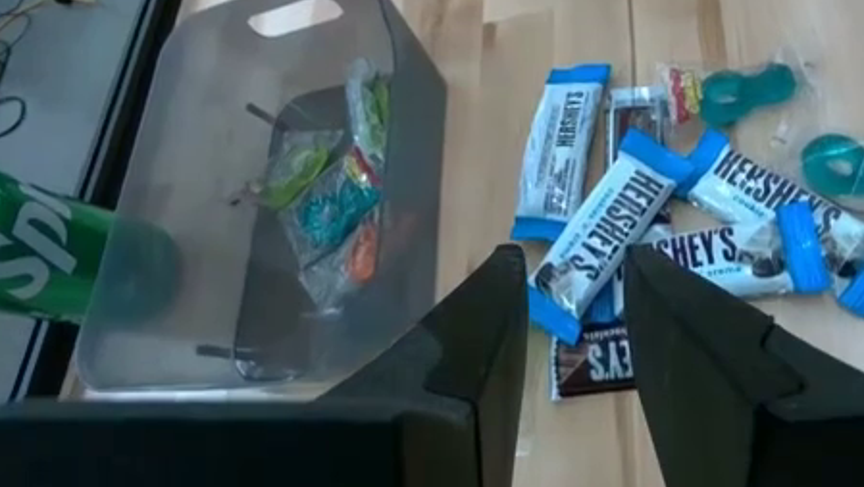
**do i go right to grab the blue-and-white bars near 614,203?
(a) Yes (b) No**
(a)

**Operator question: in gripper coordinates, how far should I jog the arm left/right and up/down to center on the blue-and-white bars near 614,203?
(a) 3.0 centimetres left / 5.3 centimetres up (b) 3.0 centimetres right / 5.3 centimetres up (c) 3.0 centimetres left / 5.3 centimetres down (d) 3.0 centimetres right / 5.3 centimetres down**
(d)

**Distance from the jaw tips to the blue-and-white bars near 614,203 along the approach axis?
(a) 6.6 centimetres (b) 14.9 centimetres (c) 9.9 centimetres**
(b)

